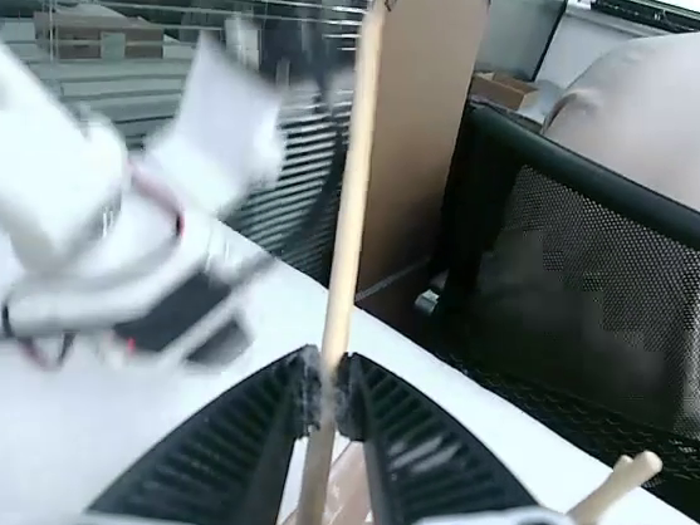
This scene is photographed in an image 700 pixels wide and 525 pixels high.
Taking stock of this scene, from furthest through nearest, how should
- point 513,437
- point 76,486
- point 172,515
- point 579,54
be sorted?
point 579,54
point 513,437
point 76,486
point 172,515

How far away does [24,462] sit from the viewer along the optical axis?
0.353 meters

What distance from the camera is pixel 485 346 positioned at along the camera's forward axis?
670 millimetres

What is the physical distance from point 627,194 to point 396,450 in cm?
52.0

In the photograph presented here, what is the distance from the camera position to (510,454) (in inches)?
16.90

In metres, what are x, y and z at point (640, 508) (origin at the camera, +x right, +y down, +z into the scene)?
(0.204, 0.173, 0.408)

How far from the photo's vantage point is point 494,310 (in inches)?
25.81

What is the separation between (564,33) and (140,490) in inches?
145.54

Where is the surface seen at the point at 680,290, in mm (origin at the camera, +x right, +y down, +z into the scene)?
(303, 26, 534)

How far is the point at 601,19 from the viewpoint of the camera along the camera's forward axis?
124.18 inches

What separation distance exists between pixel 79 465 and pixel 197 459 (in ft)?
1.045

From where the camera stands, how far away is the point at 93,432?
383 millimetres

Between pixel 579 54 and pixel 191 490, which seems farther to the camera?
pixel 579 54

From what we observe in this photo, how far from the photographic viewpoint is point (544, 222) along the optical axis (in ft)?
1.961

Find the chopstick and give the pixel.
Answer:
[348, 184]

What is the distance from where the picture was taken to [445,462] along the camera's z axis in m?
0.093

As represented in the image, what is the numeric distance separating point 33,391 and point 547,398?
1.640ft
